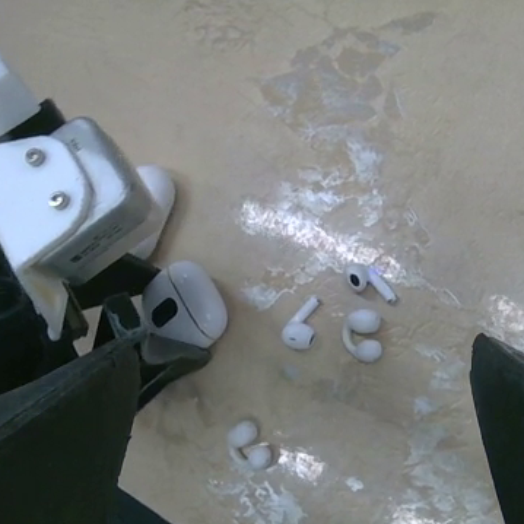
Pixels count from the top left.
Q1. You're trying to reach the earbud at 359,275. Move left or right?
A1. Right

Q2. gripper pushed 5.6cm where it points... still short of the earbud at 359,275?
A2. Yep

